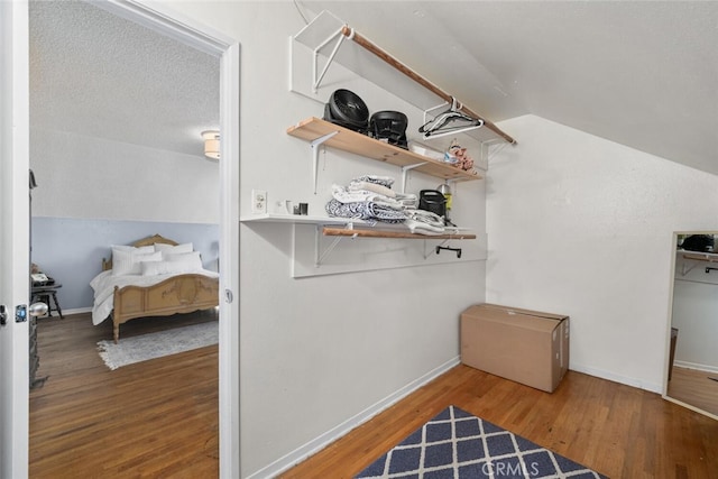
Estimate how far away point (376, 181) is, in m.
1.757
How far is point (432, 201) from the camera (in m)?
2.287
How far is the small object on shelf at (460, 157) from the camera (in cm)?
231.5
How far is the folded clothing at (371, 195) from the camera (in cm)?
158.5
